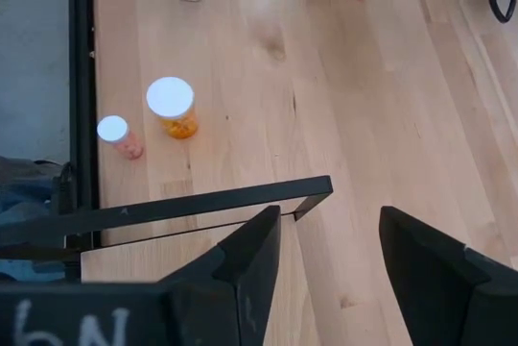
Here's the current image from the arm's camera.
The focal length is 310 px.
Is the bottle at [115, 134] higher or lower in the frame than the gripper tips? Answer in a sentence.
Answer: In the frame, the bottle at [115, 134] appears higher than the gripper tips.
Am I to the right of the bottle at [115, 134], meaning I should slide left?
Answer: yes
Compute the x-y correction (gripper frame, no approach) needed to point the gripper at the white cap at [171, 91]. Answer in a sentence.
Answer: For a straight-on approach to the white cap at [171, 91], shift the end effector 0.144 meters left and 0.022 meters up.
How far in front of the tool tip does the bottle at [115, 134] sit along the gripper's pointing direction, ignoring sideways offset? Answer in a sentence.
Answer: The approach-axis offset between the TCP and the bottle at [115, 134] is 0.195 meters.
